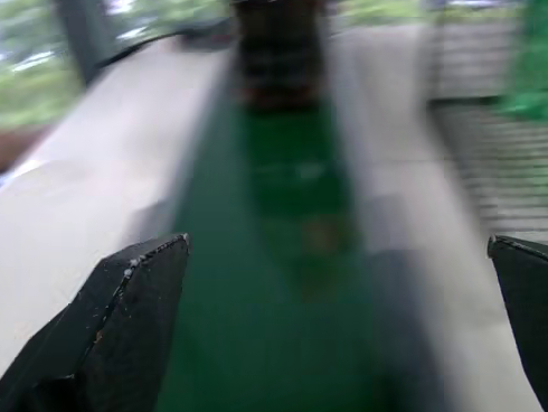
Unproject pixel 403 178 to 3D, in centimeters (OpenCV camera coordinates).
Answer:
(8.9, -1.9, 30.1)

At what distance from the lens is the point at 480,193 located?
28.6 cm

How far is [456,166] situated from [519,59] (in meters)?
0.13

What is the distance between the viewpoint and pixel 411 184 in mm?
295

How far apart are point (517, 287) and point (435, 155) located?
25.3cm

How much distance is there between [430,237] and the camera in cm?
24.9

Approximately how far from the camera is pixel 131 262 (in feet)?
0.25

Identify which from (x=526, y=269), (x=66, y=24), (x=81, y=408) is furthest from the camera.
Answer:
(x=66, y=24)

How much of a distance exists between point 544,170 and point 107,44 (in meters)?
0.82

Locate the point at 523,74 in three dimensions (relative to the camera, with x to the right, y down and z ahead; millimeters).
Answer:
(209, -111, 358)

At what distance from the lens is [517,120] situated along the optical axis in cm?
36.2

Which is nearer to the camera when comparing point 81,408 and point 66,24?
point 81,408

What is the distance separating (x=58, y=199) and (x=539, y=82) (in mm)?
387

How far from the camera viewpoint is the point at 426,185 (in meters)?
0.29

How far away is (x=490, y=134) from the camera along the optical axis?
346mm

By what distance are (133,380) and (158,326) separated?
0.01m

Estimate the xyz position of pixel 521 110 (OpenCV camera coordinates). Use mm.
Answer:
(215, -83, 371)

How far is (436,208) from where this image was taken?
0.27 meters

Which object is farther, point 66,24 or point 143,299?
point 66,24

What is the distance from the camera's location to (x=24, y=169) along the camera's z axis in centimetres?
37.2

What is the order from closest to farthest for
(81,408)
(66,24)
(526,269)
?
1. (81,408)
2. (526,269)
3. (66,24)
